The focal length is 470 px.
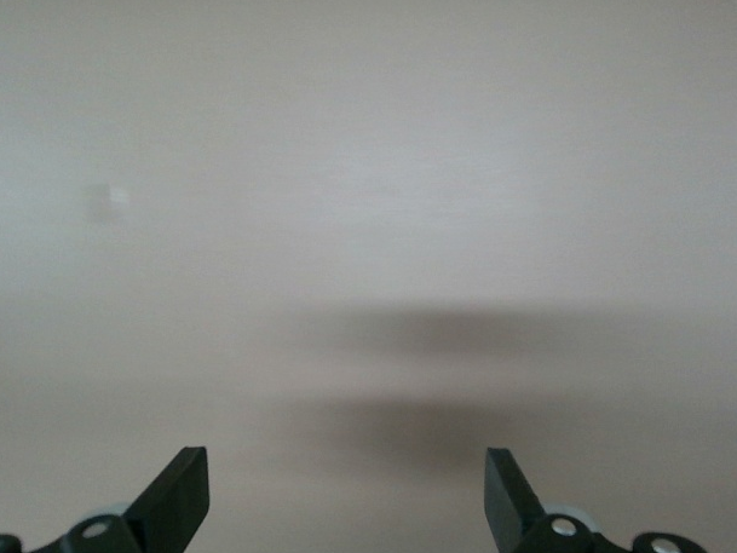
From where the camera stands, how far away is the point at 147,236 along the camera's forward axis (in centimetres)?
33.7

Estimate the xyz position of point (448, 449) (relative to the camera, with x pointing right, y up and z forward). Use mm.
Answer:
(54, -116, 312)

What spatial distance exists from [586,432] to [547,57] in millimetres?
238

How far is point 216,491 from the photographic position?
0.34 metres

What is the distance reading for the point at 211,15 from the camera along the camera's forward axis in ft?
1.05

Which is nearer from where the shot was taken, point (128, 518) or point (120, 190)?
point (128, 518)

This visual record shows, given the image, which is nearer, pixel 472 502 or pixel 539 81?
pixel 539 81

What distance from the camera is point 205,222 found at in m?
0.33

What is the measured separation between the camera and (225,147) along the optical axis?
0.32 meters

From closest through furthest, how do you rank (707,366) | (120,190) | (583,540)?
(583,540)
(707,366)
(120,190)

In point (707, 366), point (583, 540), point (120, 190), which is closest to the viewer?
point (583, 540)

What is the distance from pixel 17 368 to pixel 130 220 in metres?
0.15

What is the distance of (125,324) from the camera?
1.130ft

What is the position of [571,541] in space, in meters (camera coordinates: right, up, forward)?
(0.043, -0.056, 0.097)

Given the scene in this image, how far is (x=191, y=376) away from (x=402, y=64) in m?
0.26

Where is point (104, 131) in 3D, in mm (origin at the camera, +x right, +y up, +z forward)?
(-189, 104, 337)

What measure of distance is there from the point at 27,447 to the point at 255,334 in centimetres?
21.1

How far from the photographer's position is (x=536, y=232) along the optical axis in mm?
294

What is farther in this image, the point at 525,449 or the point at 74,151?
the point at 74,151

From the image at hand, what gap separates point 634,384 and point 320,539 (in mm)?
238

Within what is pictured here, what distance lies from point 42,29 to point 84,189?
0.12 m

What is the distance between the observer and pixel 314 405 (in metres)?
0.33

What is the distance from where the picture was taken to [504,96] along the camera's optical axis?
0.29 m
